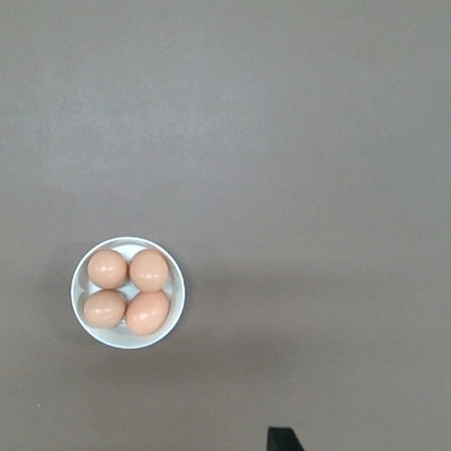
Placing ten identical items end to end, which would make the longer row: ten of the bowl located at column 118, row 336 or the egg located at column 147, row 310?
The bowl
Would the NumPy slice img[:, :img.shape[1] // 2] include the egg located at column 147, row 310?
Yes
To centre the egg located at column 147, row 310 in a zoomed-in view, which direction should the image itself be dragged, right or left?
Right
With the egg located at column 147, row 310 in the right hand and the bowl located at column 118, row 336 in the left, each pinched across its width, which hand has the larger gap between its fingers, right arm or left arm?
Left arm
